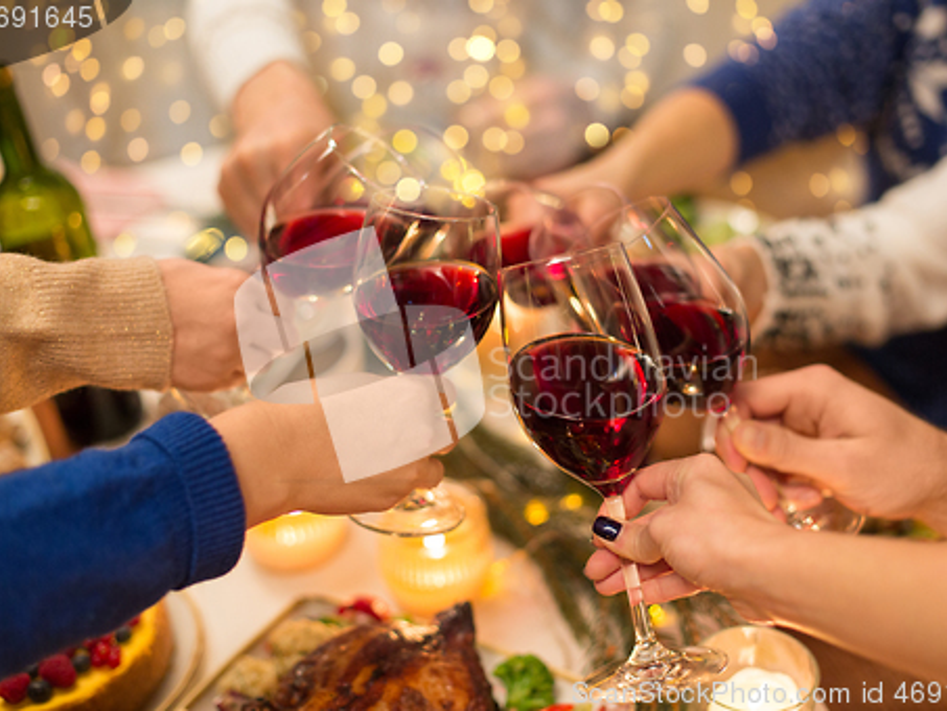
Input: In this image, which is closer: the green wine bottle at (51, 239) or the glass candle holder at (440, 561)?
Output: the glass candle holder
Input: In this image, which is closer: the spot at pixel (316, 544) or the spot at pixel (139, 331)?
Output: the spot at pixel (139, 331)
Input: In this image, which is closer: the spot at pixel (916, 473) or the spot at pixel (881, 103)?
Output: the spot at pixel (916, 473)
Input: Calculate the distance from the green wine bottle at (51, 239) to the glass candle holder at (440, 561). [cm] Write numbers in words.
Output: forty centimetres
